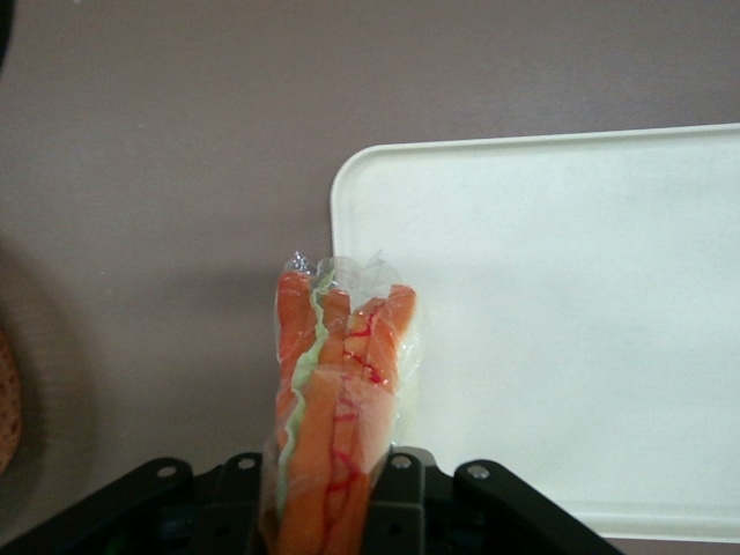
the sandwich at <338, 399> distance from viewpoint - 116 millimetres
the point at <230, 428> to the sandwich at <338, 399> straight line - 254 millimetres
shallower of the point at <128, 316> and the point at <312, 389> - The point at <312, 389>
